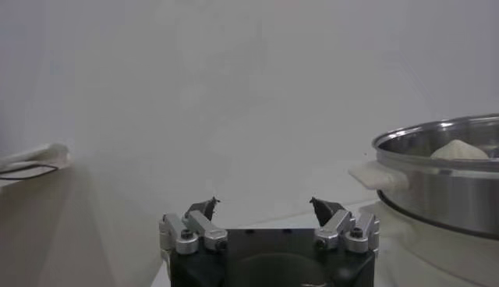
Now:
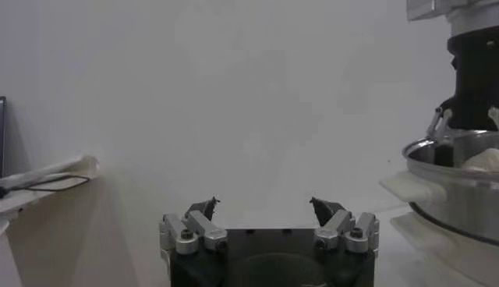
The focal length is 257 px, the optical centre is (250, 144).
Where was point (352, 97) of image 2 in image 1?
[330, 90]
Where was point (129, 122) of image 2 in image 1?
[102, 110]
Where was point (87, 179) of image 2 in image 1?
[56, 168]
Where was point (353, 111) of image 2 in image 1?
[331, 104]
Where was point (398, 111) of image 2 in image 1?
[375, 105]
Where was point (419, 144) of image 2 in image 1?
[389, 136]
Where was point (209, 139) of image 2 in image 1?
[186, 130]
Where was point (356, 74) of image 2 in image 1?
[335, 67]
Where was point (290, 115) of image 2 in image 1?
[269, 106]
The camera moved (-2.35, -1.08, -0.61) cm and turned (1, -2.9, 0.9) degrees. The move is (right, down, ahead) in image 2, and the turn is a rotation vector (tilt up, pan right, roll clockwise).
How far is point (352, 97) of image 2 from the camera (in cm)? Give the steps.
In image 1: (330, 90)
Lens distortion: small
With the camera's turn undone = (330, 90) rotated by (-1, 2.9, -0.9) degrees = (343, 92)
Disparity in x = 343 - 352 = -9 px, too small to triangulate
Estimated depth ≈ 66.4 cm
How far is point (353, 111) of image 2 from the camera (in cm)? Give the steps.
In image 1: (331, 104)
Lens distortion: small
With the camera's turn undone = (331, 104) rotated by (-1, 2.9, -0.9) degrees = (345, 107)
Disparity in x = 345 - 353 = -8 px, too small to triangulate
Estimated depth ≈ 67.0 cm
